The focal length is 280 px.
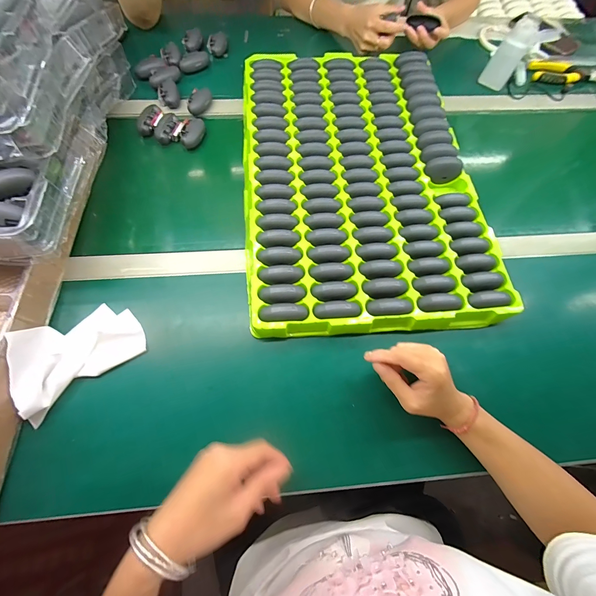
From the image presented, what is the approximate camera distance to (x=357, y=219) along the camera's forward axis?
1.482 feet

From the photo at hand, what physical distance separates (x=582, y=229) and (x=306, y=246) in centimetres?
86.0

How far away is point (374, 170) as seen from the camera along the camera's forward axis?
49.8 cm

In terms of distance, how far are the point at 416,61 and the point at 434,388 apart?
2.016 feet

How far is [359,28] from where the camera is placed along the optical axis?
1.892 feet

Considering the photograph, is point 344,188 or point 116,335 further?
point 344,188

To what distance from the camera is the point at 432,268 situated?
424mm

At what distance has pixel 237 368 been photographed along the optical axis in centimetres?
39.3

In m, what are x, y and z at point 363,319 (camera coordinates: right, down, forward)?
(0.091, 0.030, 0.389)

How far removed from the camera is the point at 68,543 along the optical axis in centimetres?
91.9

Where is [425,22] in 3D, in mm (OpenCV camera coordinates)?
(251, -540, 546)

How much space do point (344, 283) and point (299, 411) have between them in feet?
0.624

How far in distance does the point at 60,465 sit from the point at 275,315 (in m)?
0.313

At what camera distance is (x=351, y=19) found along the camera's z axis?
58.2 centimetres

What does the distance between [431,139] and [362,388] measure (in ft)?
1.544

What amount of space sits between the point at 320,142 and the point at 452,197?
252 mm

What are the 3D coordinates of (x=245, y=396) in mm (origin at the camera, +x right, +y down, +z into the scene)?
(-73, 136, 385)

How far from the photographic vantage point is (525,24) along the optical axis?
1.768 ft

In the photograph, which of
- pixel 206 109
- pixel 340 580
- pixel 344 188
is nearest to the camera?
pixel 340 580

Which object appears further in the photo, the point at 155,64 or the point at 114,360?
the point at 155,64

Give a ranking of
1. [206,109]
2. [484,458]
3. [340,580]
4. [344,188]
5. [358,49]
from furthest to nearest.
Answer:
1. [358,49]
2. [206,109]
3. [344,188]
4. [484,458]
5. [340,580]

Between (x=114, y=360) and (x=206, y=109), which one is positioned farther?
(x=206, y=109)

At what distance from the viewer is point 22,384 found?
340 mm
